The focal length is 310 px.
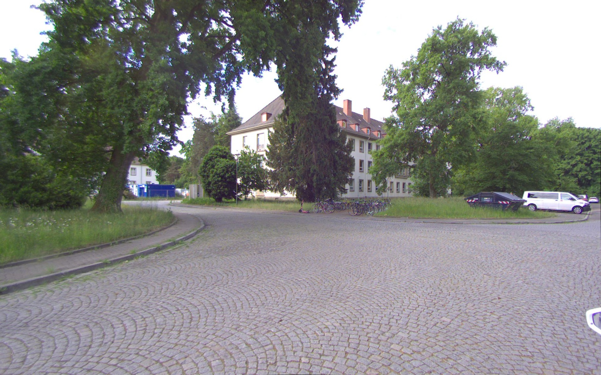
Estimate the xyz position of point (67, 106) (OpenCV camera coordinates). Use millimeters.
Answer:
(-12354, -4231, 16207)

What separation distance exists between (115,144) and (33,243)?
945cm

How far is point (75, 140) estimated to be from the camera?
16755 millimetres

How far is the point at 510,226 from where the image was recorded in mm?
12873

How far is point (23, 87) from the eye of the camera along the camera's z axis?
36.4 feet

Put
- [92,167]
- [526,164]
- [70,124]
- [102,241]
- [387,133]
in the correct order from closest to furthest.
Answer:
[102,241] < [70,124] < [92,167] < [387,133] < [526,164]

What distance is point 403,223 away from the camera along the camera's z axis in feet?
45.3

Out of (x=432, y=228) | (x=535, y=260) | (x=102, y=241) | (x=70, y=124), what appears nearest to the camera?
(x=535, y=260)

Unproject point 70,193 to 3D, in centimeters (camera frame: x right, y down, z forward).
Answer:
(-1549, 27, 2055)

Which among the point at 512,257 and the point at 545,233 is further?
the point at 545,233

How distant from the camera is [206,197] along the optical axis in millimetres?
39815

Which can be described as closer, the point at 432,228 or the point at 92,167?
the point at 432,228

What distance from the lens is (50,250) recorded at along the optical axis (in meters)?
7.11

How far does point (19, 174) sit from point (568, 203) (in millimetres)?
43351

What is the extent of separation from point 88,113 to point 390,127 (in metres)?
32.5

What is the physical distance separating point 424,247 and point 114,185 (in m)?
15.5

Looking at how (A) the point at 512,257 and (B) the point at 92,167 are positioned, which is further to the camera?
(B) the point at 92,167

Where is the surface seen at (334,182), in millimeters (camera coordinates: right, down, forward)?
(3155, -724, 31059)

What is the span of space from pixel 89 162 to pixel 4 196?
7673 mm

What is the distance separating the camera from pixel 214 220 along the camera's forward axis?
653 inches

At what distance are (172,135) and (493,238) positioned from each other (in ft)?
39.1

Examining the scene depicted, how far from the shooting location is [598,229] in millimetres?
12170

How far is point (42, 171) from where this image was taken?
19075mm
